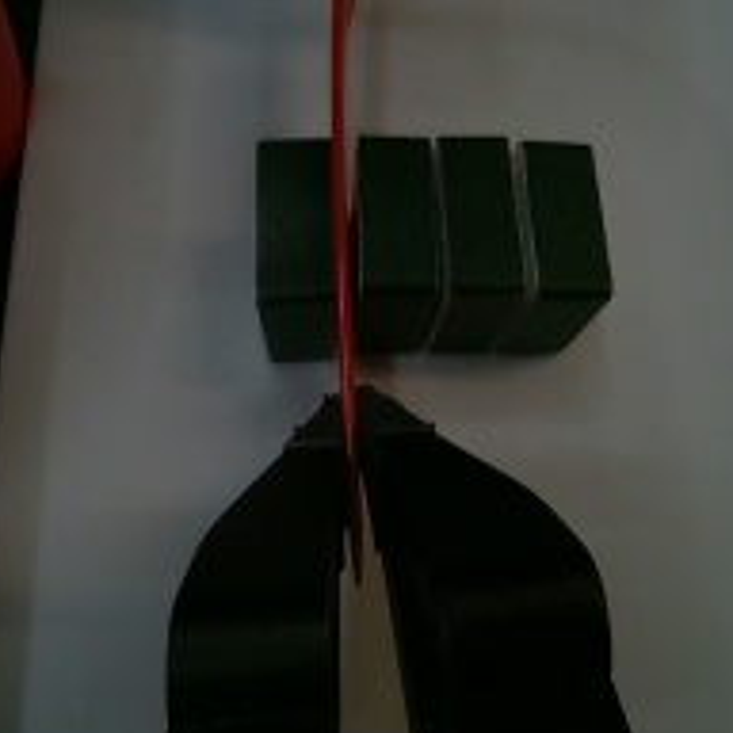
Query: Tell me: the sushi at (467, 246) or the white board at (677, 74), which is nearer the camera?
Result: sushi
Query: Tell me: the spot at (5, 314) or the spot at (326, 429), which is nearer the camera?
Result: spot at (326, 429)
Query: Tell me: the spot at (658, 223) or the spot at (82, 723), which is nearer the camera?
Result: spot at (82, 723)
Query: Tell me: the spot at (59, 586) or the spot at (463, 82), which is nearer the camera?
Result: spot at (59, 586)
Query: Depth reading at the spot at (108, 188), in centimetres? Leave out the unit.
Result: 18
